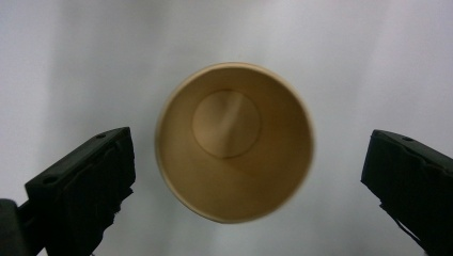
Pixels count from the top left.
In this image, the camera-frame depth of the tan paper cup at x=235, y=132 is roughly 183 mm.
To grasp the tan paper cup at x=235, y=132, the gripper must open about 71 mm.
